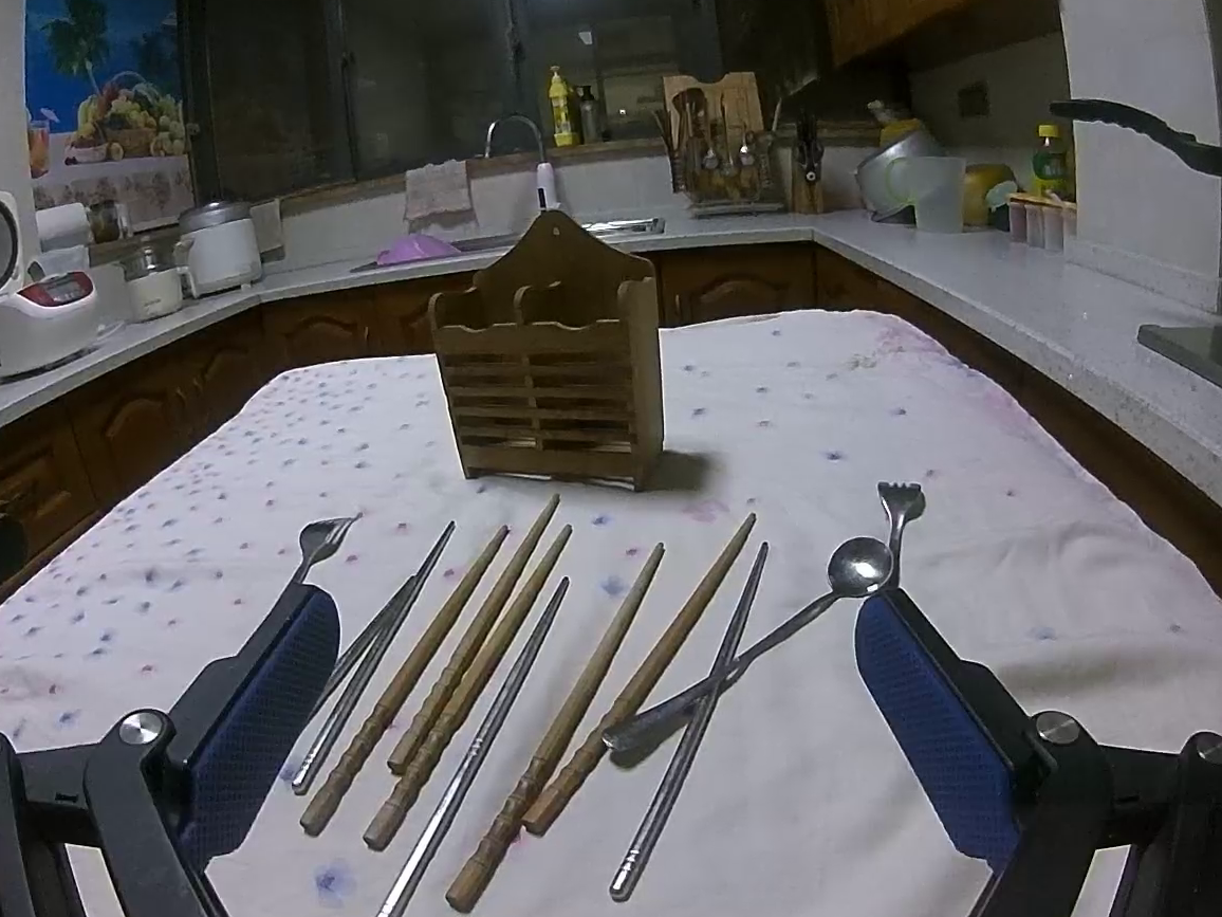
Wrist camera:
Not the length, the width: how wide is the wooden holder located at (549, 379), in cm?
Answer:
~15.9cm
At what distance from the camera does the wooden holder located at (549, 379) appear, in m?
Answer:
~0.435m
